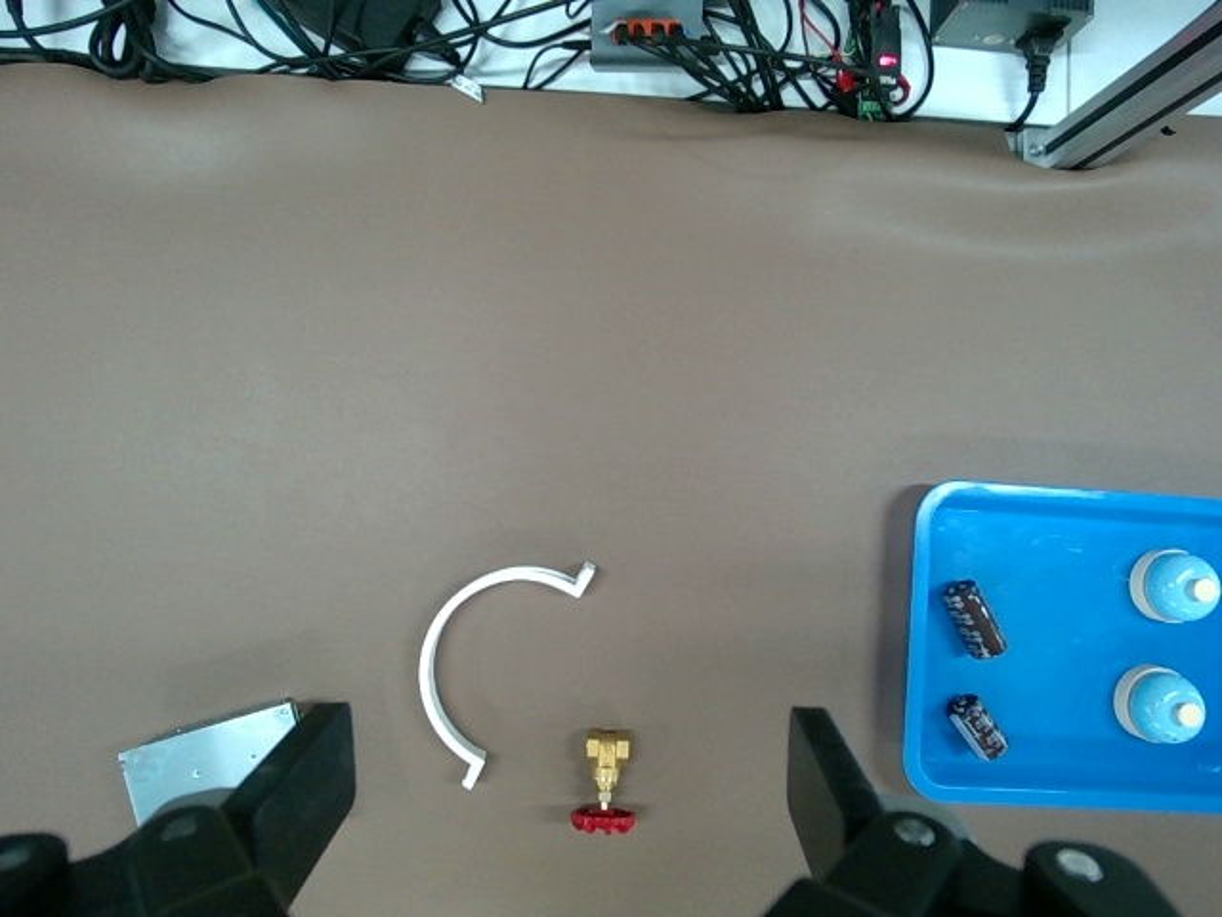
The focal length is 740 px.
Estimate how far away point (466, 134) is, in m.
0.627
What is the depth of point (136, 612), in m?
0.586
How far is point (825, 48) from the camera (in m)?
0.654
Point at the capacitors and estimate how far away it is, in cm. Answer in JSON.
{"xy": [972, 619], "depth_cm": 60.9}
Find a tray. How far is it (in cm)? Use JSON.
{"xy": [1070, 767], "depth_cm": 63.4}
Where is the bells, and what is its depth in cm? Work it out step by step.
Location: (1175, 587)
Edges: (1175, 549), (1175, 621)
Span in pixels = 621 − 549 = 72 px
Physical span ≈ 6.2 cm
Depth = focal length × physical span ÷ span in pixels = 740 × 6.2 ÷ 72 = 63.7 cm
